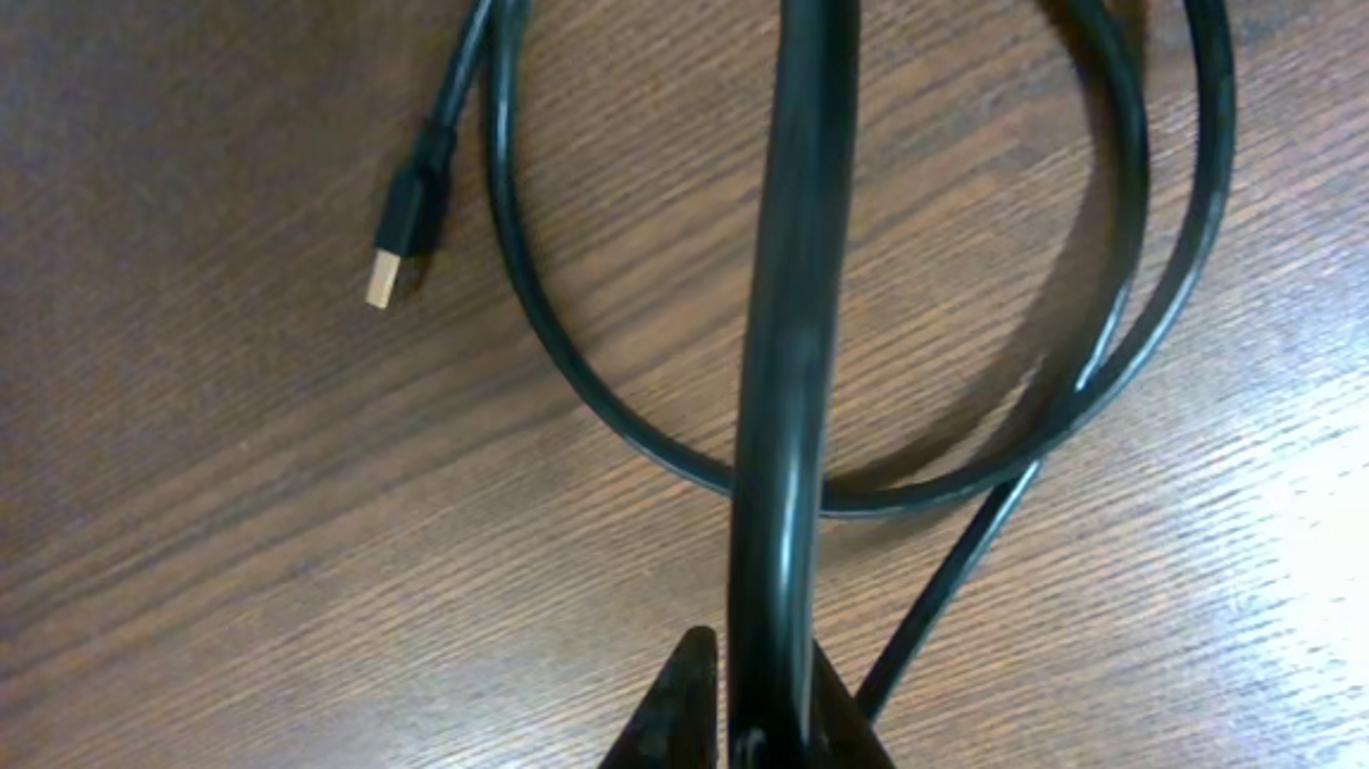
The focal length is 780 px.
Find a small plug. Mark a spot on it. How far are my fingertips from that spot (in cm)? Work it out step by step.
Where the fingertips would meet: pixel (754, 683), depth ≈ 9.5 cm
Small plug: pixel (410, 224), depth ≈ 16.4 cm
Ahead = object depth − fingertip depth = 16.4 − 9.5 = 6.9 cm
Right of the fingertips ≈ -7.3 cm
Down from the fingertips ≈ -7.2 cm
Straight-line distance = √(ahead² + right² + down²) = √(6.9² + (-7.3)² + (-7.2)²) = 12.4 cm
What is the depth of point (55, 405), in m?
0.200
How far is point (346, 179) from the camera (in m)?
0.172
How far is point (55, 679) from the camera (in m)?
0.222
